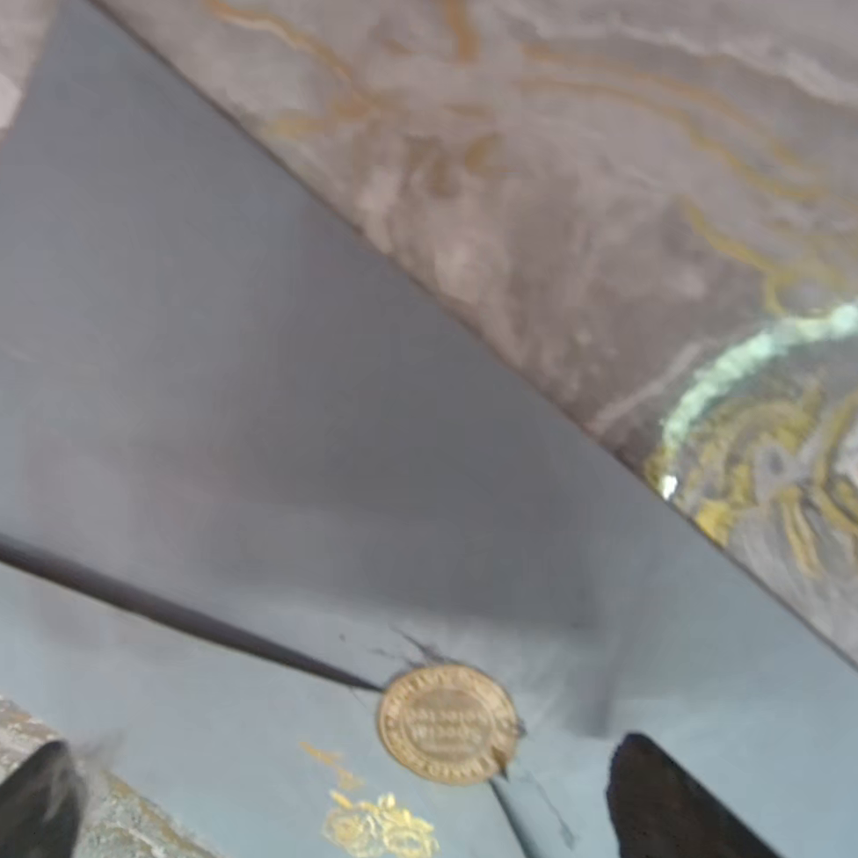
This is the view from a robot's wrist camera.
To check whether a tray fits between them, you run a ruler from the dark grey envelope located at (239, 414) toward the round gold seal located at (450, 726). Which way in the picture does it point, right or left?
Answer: right
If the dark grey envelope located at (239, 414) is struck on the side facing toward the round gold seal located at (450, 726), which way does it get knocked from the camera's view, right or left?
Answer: left
